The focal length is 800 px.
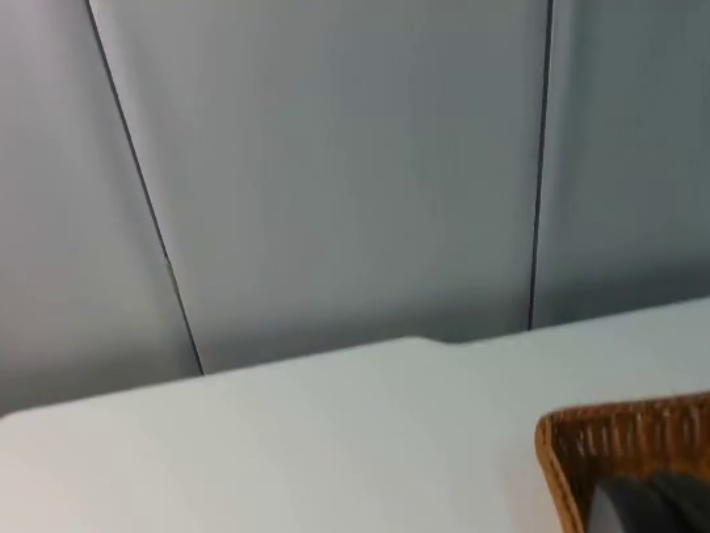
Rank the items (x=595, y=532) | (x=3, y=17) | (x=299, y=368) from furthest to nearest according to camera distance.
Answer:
(x=299, y=368), (x=3, y=17), (x=595, y=532)

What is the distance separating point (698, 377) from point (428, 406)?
27.2 cm

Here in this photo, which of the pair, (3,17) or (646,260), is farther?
(646,260)

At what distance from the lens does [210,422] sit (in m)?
0.842

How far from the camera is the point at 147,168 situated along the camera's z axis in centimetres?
79.3

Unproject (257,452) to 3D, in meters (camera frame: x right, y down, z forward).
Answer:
(-0.097, 0.186, 0.800)

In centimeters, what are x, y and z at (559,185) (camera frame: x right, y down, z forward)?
(22.1, -8.7, 87.8)

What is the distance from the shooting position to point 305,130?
794 mm

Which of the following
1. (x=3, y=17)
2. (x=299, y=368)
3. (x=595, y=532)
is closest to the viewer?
(x=595, y=532)

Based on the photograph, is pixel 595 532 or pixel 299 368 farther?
pixel 299 368

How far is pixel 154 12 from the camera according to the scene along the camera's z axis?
2.323 ft

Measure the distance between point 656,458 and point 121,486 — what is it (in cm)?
50.3

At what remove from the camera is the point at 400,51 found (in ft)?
2.503

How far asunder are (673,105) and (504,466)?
0.406 m

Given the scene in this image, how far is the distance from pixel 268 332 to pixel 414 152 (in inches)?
10.92

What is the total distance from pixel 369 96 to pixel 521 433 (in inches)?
14.12

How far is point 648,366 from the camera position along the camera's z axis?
83.8 cm

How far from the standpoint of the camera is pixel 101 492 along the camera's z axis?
2.558 ft

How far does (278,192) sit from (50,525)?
1.284ft

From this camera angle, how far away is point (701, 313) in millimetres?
896

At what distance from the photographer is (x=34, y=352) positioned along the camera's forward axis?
0.904 m

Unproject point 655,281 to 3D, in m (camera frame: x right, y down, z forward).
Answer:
(0.359, 0.018, 0.971)
